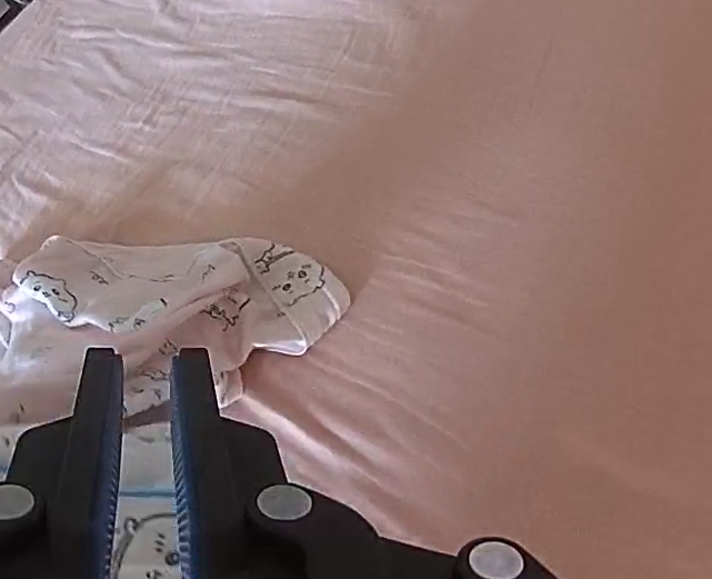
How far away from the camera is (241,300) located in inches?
14.97

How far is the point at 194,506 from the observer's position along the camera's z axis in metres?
0.084

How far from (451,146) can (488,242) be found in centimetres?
8.1

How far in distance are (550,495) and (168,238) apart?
0.299 m

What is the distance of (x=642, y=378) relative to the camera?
1.031 feet

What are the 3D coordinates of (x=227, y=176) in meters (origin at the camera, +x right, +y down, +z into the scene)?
(-0.090, -0.079, 0.472)

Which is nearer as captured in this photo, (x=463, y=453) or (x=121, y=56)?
(x=463, y=453)

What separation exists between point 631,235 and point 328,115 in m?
0.231

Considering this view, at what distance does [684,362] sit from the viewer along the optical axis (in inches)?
12.26

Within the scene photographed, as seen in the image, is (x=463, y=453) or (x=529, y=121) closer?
(x=463, y=453)

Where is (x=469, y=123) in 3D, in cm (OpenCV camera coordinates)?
(7.7, -10.4, 43.7)

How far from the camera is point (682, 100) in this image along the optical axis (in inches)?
15.47

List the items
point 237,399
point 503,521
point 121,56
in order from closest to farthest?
point 503,521, point 237,399, point 121,56

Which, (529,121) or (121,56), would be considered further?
(121,56)

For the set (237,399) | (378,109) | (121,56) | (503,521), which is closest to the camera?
(503,521)

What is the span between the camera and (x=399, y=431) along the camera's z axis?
1.096 ft

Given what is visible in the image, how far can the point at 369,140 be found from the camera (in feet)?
1.484

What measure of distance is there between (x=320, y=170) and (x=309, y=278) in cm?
9.0

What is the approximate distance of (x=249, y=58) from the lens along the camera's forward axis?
0.547 meters

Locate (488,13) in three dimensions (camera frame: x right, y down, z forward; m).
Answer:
(0.110, -0.201, 0.490)

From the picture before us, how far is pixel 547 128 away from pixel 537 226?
2.91 inches

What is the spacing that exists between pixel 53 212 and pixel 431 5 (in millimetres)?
348

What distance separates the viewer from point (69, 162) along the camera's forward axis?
538 millimetres
